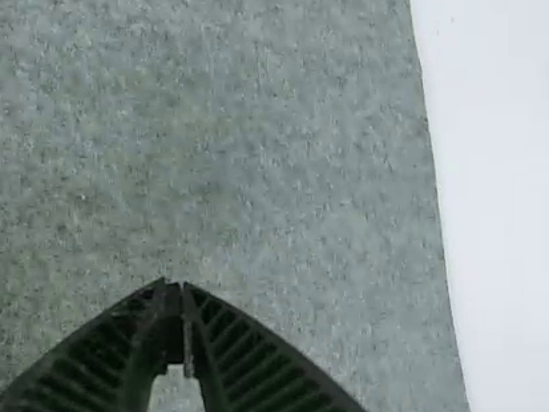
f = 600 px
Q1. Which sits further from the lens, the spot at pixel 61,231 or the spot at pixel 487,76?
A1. The spot at pixel 487,76

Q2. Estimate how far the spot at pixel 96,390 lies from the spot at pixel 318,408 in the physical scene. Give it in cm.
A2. Around 3.6 cm

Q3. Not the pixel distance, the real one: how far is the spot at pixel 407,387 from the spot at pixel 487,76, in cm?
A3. Around 25.6 cm

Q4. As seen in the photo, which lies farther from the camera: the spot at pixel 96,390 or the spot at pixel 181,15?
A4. The spot at pixel 181,15

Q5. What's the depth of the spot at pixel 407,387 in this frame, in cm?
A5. Around 47.9 cm

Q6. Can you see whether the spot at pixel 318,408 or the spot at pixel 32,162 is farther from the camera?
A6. The spot at pixel 32,162

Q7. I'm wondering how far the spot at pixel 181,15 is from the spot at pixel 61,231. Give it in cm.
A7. Around 16.6 cm

